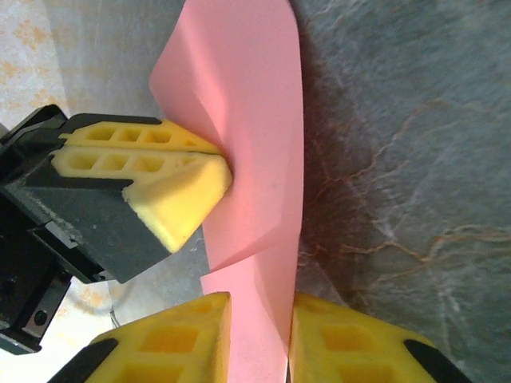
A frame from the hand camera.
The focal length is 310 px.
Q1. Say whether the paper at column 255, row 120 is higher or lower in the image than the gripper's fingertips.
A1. In the image, the paper at column 255, row 120 appears higher than the gripper's fingertips.

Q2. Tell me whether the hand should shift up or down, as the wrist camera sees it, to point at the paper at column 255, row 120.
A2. Pointing the TCP at the paper at column 255, row 120 means moving it in the image up.

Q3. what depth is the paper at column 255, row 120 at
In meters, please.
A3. The scene depth at the paper at column 255, row 120 is 0.11m.

